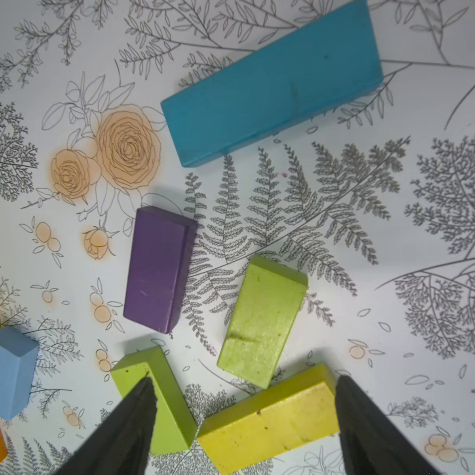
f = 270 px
Shift the hand to face the purple block seen at (165, 231): how much over and up or down?
(a) right: 0.040 meters / up: 0.031 meters
(b) left: 0.040 meters / down: 0.031 meters
(c) right: 0.040 meters / down: 0.031 meters
(d) left: 0.040 meters / up: 0.031 meters
(d)
In a straight line, how far is the long teal block seen at (318, 68) from the fingertips?
(a) 0.118 meters
(b) 0.056 meters
(a)
remaining TCP advance to the purple block seen at (165, 231)?
(a) 0.060 meters
(b) 0.031 meters
(a)
